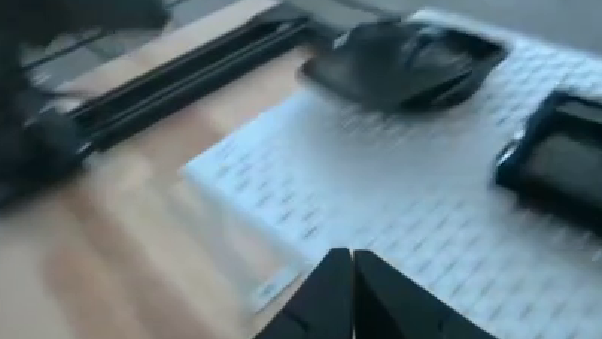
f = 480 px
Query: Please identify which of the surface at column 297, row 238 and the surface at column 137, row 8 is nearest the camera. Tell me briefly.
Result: Going with the surface at column 137, row 8.
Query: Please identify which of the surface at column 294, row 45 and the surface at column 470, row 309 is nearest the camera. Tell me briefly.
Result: Going with the surface at column 470, row 309.
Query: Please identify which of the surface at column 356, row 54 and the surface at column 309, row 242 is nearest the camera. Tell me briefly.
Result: Going with the surface at column 309, row 242.
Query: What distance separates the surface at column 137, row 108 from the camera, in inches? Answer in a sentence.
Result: I'd say 21.2 inches.
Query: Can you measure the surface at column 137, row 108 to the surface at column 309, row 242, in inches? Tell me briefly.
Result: Approximately 15.2 inches.
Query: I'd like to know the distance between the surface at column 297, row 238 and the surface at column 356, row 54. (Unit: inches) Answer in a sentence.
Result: My estimate is 5.0 inches.
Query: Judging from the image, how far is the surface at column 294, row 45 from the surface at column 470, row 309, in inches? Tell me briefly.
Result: Estimated: 19.4 inches.
